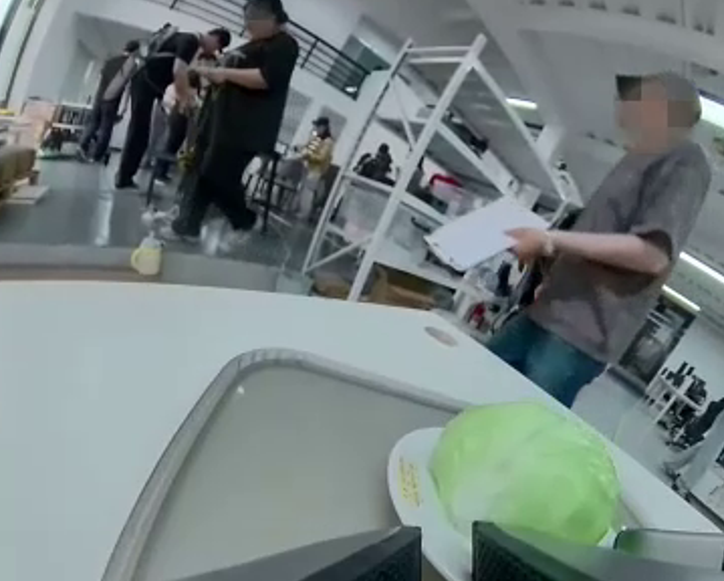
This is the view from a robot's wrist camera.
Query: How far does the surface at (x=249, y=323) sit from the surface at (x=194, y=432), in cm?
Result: around 14.2cm
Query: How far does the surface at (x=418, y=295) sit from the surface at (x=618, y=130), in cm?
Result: around 277.7cm
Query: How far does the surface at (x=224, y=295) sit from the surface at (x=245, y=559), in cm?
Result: around 26.0cm
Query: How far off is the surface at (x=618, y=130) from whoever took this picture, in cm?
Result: around 238.4cm
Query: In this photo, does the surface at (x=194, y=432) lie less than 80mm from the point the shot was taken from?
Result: no
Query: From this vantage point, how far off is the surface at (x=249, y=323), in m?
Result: around 0.275m
